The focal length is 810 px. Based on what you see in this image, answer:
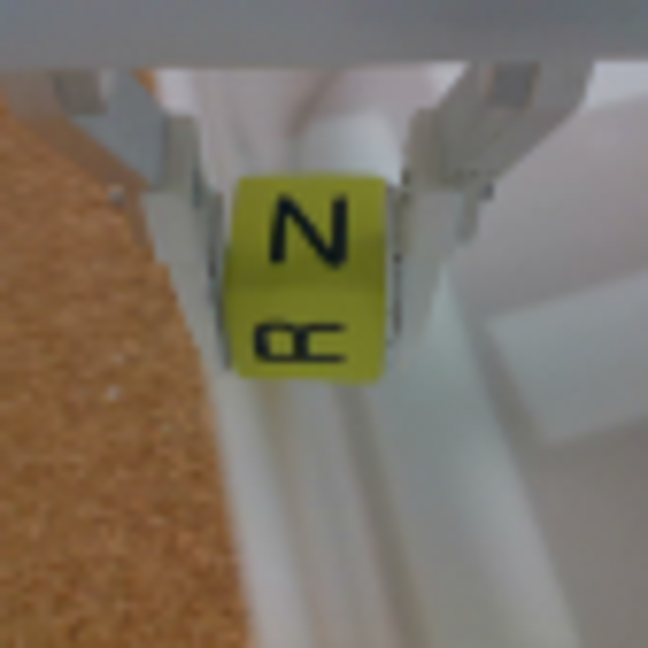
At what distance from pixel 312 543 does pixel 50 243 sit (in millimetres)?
170

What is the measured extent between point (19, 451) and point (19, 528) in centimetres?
2.9

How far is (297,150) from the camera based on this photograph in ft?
1.036

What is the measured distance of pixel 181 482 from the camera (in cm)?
28.0

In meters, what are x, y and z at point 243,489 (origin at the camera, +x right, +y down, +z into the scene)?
(-0.030, 0.055, 0.271)

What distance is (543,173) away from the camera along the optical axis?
306 millimetres

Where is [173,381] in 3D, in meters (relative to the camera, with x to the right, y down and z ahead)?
(-0.058, 0.021, 0.298)

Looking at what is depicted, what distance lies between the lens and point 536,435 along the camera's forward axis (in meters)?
0.263

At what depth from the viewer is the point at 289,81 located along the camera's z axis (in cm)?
33.5

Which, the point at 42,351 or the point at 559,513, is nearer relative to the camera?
the point at 559,513

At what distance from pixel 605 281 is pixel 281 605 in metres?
0.155

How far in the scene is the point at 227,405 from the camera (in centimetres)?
28.6

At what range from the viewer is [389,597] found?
24.3cm

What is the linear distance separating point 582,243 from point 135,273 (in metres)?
0.170

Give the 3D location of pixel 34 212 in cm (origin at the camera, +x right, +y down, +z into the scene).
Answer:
(-12.5, -4.8, 34.5)

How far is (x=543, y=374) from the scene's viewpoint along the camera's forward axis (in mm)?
274

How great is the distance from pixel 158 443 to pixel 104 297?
0.221 ft

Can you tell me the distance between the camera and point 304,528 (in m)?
0.256

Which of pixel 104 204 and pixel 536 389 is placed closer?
pixel 536 389

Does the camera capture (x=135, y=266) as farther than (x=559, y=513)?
Yes

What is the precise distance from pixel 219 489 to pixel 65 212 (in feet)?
0.467
